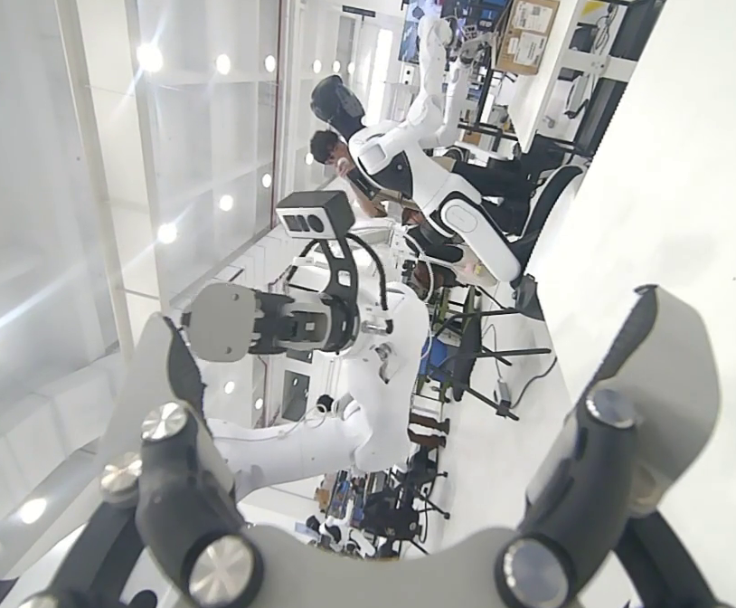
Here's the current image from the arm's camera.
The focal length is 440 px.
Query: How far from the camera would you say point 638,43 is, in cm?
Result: 190.7 cm
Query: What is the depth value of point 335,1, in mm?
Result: 5094 mm
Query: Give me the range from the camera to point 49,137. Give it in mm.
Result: 3326 mm
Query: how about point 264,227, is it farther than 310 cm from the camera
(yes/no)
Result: yes
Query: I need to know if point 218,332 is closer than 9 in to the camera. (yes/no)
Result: no
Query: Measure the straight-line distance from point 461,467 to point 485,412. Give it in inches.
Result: 28.7 in
